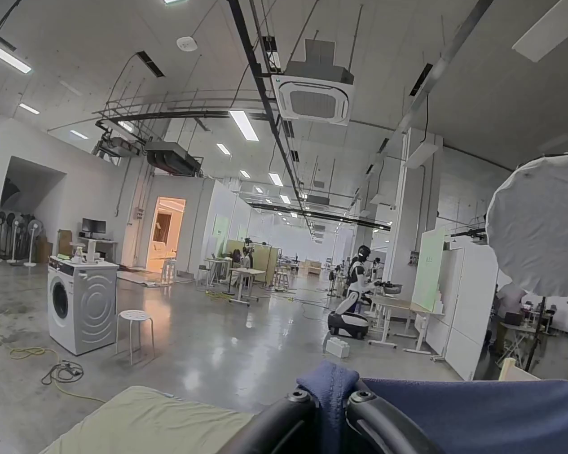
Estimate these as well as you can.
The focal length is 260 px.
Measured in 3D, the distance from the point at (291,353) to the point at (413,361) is 1.8 metres.
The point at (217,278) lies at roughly 6.8 metres from the camera.
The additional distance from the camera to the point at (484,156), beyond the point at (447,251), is 2.0 metres.
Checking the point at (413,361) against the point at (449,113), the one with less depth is the point at (413,361).
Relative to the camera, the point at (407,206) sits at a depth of 5.9 metres.
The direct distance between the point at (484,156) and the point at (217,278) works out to 8.4 metres.
